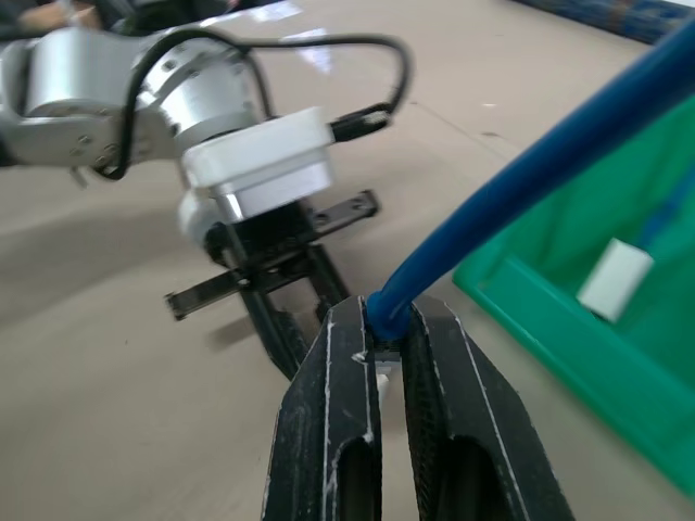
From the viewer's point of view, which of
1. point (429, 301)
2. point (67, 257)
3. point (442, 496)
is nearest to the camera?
point (442, 496)

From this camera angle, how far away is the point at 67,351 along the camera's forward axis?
22.0 centimetres

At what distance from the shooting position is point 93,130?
0.205 meters

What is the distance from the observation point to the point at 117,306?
0.779ft

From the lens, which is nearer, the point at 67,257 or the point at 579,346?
the point at 579,346

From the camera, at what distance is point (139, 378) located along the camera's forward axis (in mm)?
207

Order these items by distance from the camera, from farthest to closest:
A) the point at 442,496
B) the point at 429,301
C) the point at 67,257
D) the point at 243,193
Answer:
the point at 67,257 → the point at 243,193 → the point at 429,301 → the point at 442,496

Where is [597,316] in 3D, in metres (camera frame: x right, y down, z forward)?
(0.125, 0.027, 0.207)

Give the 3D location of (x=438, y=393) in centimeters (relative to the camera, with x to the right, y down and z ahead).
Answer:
(1.4, 2.0, 6.4)

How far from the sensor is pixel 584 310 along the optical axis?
0.170 m

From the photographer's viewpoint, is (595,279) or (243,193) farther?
(595,279)

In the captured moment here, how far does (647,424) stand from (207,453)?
0.171 m

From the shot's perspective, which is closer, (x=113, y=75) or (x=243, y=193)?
(x=243, y=193)

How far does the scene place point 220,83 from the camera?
0.201 m

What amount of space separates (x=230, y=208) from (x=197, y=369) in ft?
0.315

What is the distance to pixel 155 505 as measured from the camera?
16.8 cm

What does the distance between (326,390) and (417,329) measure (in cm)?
2.4

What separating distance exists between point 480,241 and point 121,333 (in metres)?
0.217

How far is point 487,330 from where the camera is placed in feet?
0.702

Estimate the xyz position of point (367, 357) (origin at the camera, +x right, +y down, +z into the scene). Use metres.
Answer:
(0.004, 0.016, 0.070)

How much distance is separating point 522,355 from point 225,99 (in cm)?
18.5

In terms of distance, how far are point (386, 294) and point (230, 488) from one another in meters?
0.137

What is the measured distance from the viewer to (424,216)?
275 mm
